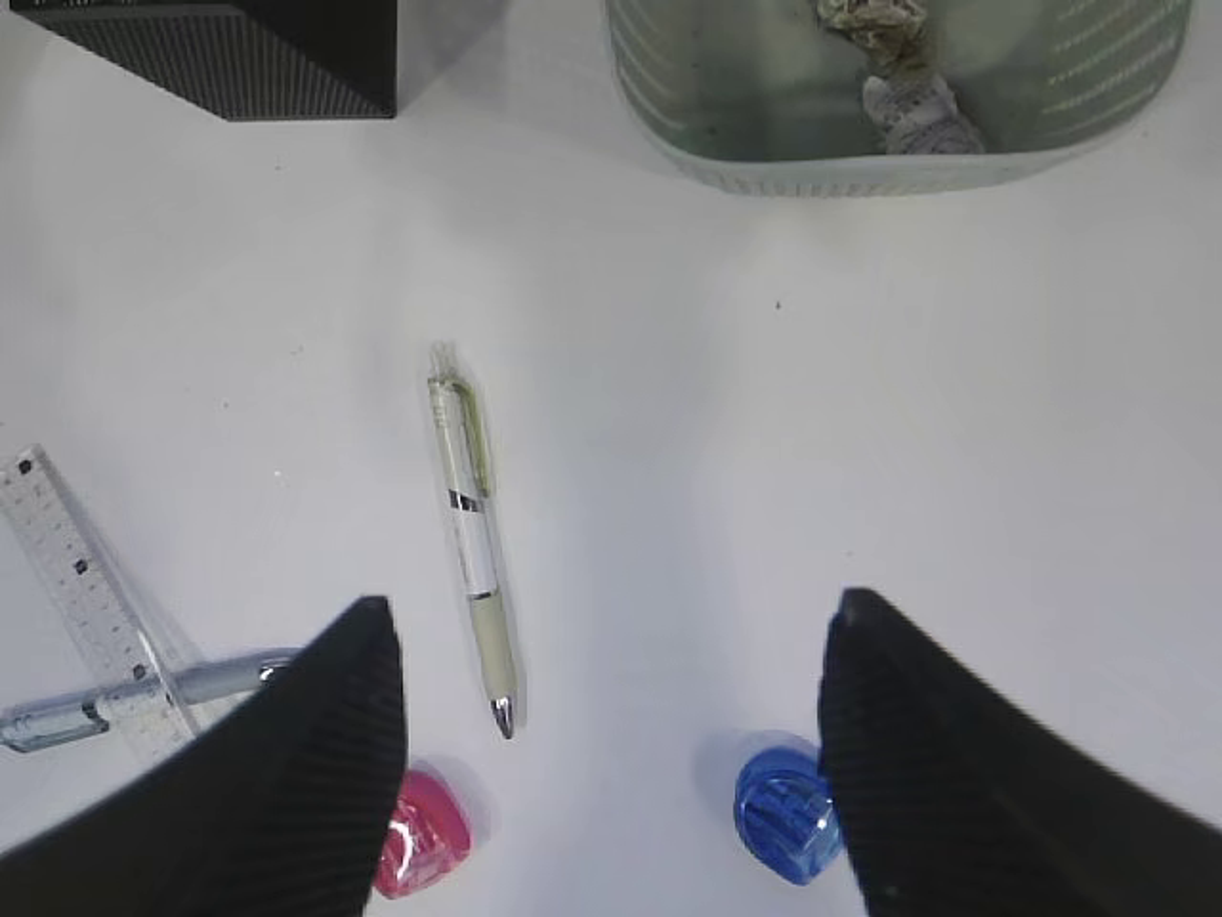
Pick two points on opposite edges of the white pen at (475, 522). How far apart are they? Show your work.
Real size ~ 14.9 cm
Edge pixels: (444, 347), (513, 734)
Size in pixels = sqrt((513 - 444)**2 + (734 - 347)**2) = 393 px
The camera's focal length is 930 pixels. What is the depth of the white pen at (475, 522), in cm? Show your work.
Depth = focal length * real size / size in pixels = 930 * 14.9 / 393 = 35.3 cm
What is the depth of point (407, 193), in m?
0.36
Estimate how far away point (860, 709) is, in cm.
10.2
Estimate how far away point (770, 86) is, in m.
0.34
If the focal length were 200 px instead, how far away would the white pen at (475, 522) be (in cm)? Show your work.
Depth = focal length * real size / size in pixels = 200 * 14.9 / 393 = 7.6 cm
